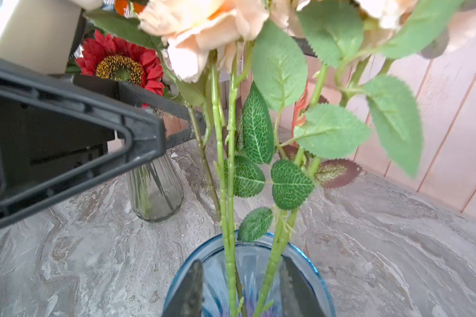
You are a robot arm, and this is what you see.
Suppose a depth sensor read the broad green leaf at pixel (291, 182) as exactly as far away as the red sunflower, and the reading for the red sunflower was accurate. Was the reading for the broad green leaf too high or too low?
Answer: Too high.
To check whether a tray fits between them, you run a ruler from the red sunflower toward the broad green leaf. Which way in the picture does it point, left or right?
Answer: Right.
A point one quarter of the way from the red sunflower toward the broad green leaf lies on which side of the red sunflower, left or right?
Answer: Right.
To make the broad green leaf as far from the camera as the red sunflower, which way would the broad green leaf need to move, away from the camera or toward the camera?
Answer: Away from the camera.
